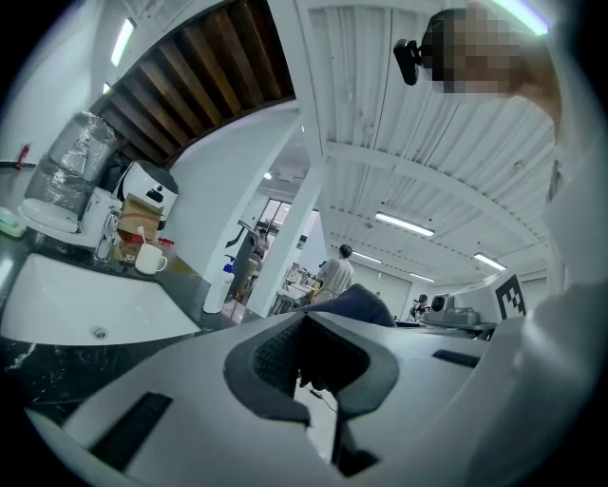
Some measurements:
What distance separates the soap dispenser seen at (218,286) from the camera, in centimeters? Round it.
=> 41
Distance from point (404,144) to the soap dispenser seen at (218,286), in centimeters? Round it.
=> 224
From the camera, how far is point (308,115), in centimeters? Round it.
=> 128
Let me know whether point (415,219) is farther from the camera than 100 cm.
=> Yes.
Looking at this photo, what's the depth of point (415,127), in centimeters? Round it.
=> 98
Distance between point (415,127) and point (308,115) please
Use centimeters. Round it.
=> 114
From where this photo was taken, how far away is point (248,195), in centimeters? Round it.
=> 111
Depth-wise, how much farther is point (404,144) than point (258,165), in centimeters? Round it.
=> 21
